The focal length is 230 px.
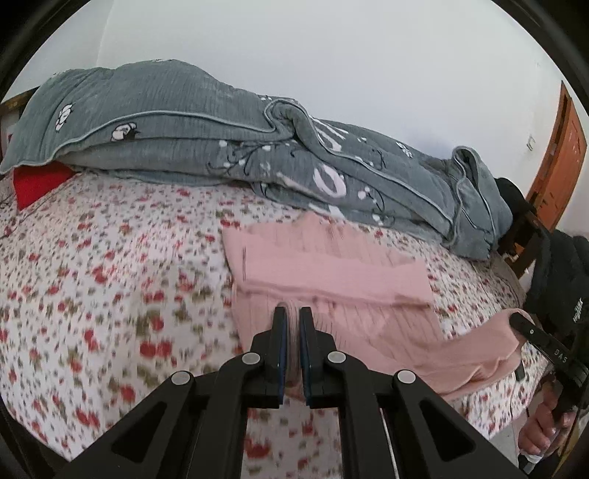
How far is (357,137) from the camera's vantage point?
64.3 cm

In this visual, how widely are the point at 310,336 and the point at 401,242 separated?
1.811 ft

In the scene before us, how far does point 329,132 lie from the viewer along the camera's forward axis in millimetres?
589

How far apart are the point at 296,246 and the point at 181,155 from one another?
326 millimetres

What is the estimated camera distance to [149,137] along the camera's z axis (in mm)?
380

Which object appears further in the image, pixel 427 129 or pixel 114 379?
pixel 427 129

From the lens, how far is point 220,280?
1.053 ft

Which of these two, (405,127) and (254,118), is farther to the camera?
(405,127)

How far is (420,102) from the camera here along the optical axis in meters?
0.635

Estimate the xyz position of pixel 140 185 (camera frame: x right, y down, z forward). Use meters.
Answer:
(-0.377, -0.178, 0.456)

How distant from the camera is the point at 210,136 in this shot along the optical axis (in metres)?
0.424

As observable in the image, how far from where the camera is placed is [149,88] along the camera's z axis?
335 millimetres

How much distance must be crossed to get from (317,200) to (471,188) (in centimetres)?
54.2

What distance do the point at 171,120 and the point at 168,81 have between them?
5.16 inches

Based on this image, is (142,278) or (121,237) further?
(121,237)

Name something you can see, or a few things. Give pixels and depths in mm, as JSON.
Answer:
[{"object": "bed", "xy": [110, 280], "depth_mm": 252}]

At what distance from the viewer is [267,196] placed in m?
0.534

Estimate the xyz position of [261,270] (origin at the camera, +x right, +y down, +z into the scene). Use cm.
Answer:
(-4.2, 2.0, 32.0)
